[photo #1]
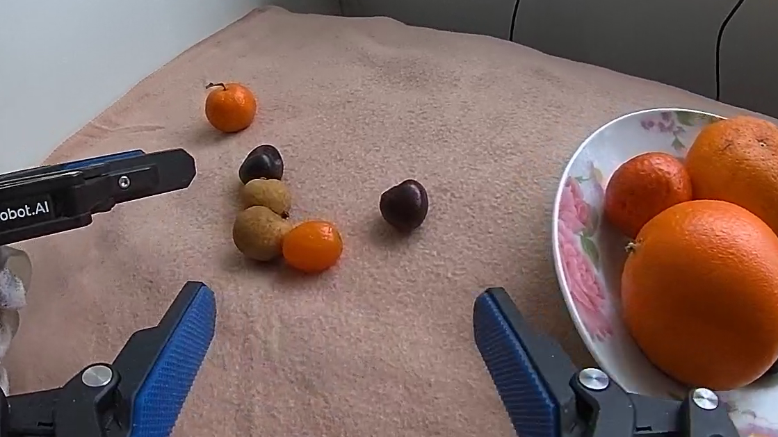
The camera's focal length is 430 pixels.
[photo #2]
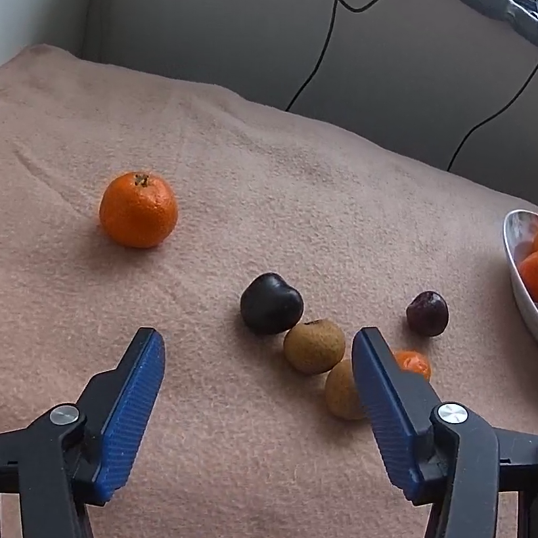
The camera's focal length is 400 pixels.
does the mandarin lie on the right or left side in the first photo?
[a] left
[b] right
b
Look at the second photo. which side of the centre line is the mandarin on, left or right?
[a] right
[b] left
b
